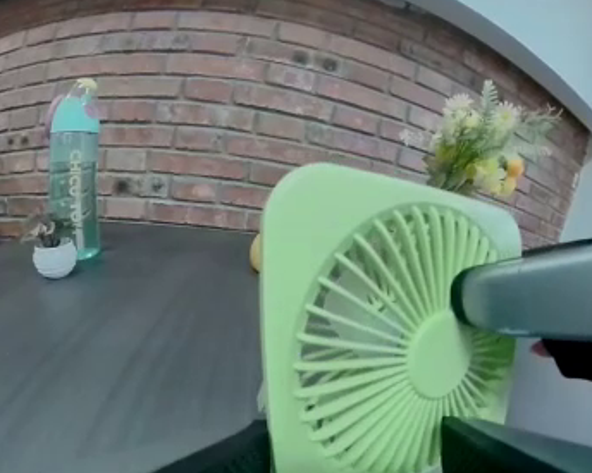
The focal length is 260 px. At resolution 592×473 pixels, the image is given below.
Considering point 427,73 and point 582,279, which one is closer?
point 582,279

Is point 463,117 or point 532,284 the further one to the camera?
point 463,117

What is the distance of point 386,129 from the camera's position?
0.649m

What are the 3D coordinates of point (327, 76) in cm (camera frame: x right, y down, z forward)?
(6.1, -39.6, 61.5)

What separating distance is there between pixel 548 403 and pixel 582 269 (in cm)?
25.2

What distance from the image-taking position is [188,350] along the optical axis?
21.8cm

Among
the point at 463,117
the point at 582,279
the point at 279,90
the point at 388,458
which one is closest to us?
the point at 582,279

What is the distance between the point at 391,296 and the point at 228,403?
15.3 cm

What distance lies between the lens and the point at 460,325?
0.264 feet

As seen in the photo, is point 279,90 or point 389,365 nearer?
point 389,365

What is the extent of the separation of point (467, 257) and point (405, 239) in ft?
0.084

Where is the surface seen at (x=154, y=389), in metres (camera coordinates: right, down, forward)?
(-0.111, 0.106, 0.168)

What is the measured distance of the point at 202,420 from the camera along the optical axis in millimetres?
146

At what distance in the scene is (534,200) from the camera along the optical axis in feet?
2.334

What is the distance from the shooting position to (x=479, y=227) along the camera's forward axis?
0.346ft

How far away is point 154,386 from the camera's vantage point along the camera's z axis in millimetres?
171

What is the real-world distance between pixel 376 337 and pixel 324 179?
2.13 inches

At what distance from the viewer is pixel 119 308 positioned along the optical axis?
26.9 centimetres

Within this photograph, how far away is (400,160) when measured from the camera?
26.29 inches

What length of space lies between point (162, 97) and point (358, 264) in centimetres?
71.3

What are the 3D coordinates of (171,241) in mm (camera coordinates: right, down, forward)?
(-253, 4, 532)

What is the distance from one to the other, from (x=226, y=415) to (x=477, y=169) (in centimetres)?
38.9

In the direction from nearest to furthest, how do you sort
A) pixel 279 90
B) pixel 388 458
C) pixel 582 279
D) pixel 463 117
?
pixel 582 279
pixel 388 458
pixel 463 117
pixel 279 90
